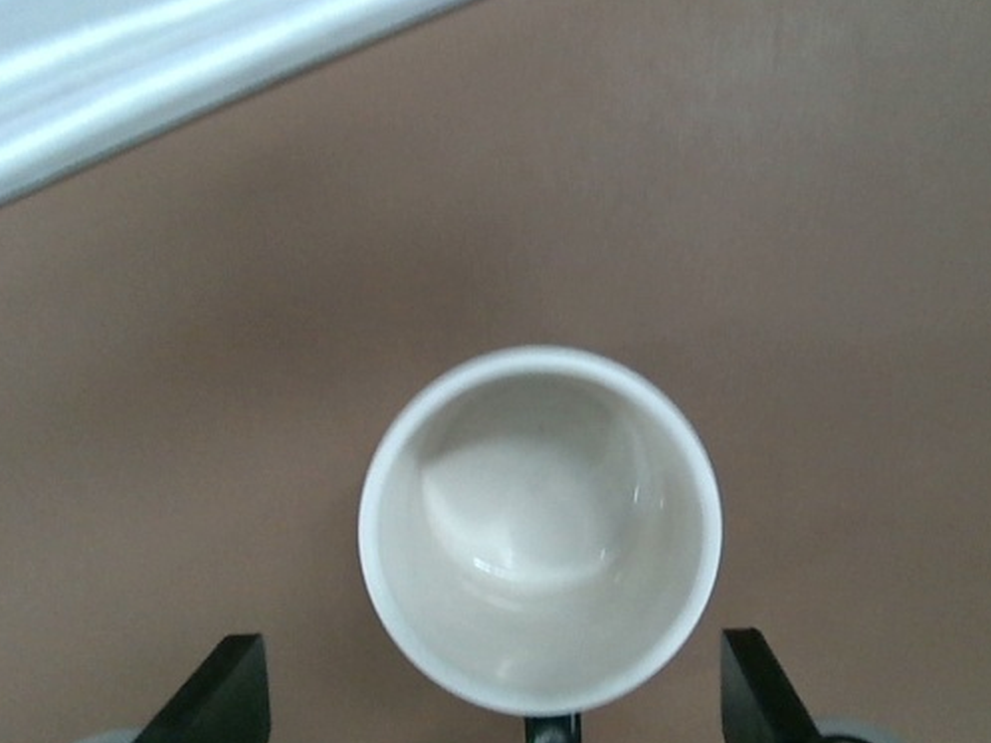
the glossy white mug at (x=542, y=524) lateral offset from jaws = right 1.1 cm
